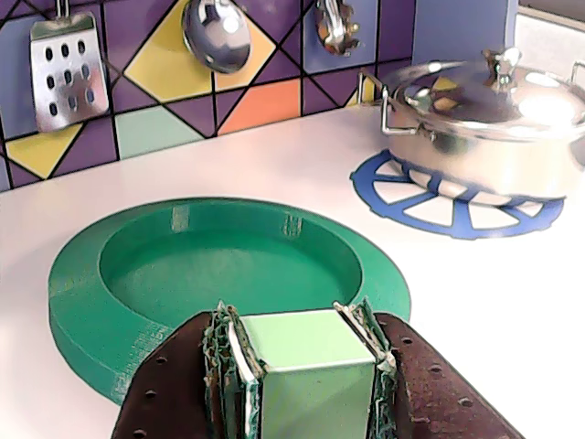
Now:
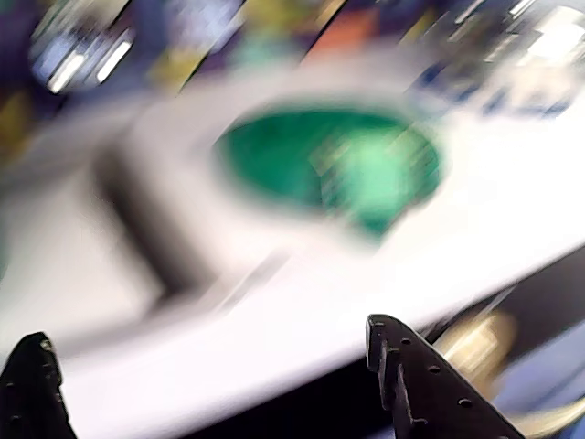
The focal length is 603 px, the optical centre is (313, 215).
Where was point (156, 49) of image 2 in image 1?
out of view
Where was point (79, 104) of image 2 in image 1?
out of view
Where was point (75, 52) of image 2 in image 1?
out of view
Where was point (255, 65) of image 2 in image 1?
[142, 135]
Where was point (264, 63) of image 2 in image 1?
[155, 132]
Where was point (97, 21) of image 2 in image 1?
out of view
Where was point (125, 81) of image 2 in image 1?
out of view
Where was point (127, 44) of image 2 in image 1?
out of view
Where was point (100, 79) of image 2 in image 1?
out of view
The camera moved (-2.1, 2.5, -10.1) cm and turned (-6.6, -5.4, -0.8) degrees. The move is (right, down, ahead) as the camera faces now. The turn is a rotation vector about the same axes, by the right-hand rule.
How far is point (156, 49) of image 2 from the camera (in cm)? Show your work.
In image 1: out of view, so can't triangulate
Depth by eye ~ 37.2 cm
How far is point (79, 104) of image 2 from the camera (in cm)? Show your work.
In image 1: out of view, so can't triangulate
Depth by eye ~ 35.8 cm
